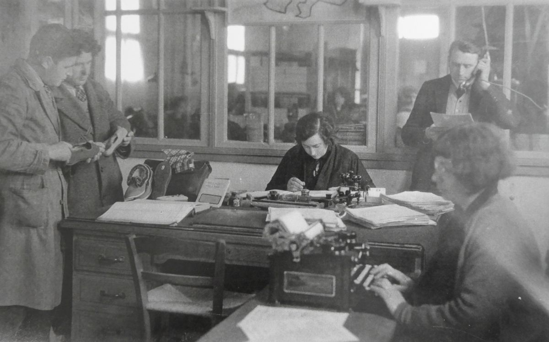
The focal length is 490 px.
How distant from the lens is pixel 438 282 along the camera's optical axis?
1.55m

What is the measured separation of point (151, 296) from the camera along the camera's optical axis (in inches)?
81.9

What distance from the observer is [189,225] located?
2.00 meters

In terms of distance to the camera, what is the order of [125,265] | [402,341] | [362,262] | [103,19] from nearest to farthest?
1. [402,341]
2. [362,262]
3. [125,265]
4. [103,19]

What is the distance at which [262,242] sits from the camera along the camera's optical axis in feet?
6.02

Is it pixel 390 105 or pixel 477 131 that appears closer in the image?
pixel 477 131

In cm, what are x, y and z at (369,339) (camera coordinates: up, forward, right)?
(-43, 127, 25)

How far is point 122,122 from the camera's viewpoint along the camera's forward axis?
2.69 metres

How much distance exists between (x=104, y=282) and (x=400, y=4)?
2022 millimetres

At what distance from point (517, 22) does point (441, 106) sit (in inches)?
19.7

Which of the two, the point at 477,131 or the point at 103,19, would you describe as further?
the point at 103,19

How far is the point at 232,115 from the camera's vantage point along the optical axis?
9.76 feet

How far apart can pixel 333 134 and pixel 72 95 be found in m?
1.44

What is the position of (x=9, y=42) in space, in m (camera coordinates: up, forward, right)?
(0.58, 2.20, -1.19)

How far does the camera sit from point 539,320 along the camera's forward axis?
4.82 feet

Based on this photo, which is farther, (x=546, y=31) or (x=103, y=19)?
(x=103, y=19)

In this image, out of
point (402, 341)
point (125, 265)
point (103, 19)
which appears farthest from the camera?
point (103, 19)

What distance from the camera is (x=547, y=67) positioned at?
1.96 metres

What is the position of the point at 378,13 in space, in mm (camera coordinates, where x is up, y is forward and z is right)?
(870, 2709, 575)

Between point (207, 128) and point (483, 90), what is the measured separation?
60.6 inches

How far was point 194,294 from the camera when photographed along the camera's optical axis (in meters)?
2.17

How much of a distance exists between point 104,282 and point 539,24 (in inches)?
83.1

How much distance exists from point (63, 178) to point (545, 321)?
6.40 ft
